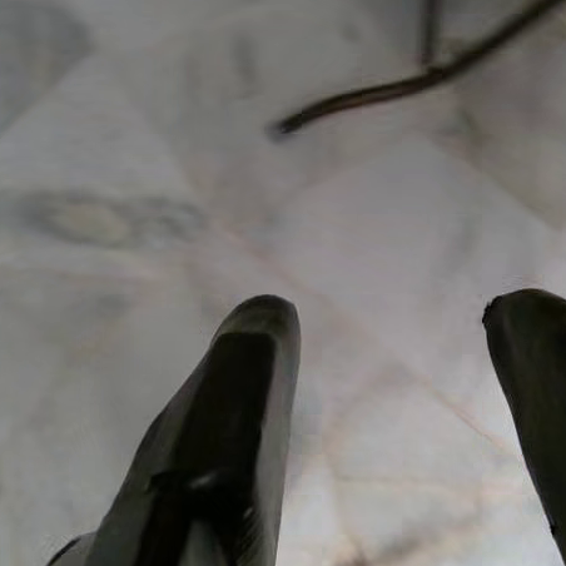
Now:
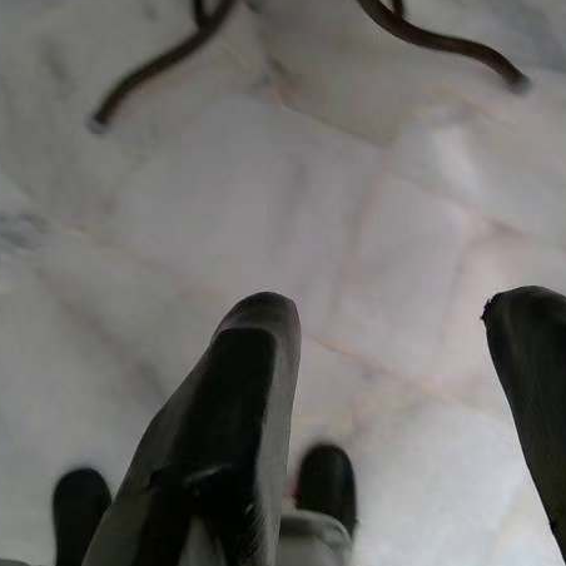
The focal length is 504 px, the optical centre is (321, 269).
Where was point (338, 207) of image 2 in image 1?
[504, 281]
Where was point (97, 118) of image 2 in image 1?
[281, 130]
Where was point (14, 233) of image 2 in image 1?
[173, 222]
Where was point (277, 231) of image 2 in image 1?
[437, 289]
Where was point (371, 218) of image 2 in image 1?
hidden
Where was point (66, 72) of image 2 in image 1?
[252, 73]
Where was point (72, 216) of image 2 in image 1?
[232, 219]
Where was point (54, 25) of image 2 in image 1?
[250, 26]
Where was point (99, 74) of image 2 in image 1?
[283, 83]
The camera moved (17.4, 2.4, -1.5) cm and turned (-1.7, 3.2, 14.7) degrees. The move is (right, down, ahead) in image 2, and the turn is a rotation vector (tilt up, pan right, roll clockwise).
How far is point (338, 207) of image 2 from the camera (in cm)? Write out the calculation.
Same point in image 1: (504, 281)
Lens distortion: small
With the camera's turn undone = (504, 281) rotated by (1.7, -3.2, -14.7) degrees = (468, 224)
Disparity in x = 468 - 338 = 130 px
Pixels from centre = 468 - 321 = 147 px
Depth = (focal length * move right - pixels from centre * move ahead) / disparity = (504 * 17.4 - 147 * (-1.5)) / 130 = (8769.6 - (-220.5)) / 130 = 8990.1 / 130 = 69.2 cm
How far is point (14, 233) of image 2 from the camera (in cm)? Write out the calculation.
Same point in image 1: (173, 222)
Lens distortion: small
With the camera's turn undone = (173, 222) rotated by (1.7, -3.2, -14.7) degrees = (133, 250)
Disparity in x = 133 - 14 = 119 px
Pixels from centre = 133 - 321 = -188 px
Depth = (focal length * move right - pixels from centre * move ahead) / disparity = (504 * 17.4 - (-188) * (-1.5)) / 119 = (8769.6 - 282) / 119 = 8487.6 / 119 = 71.3 cm
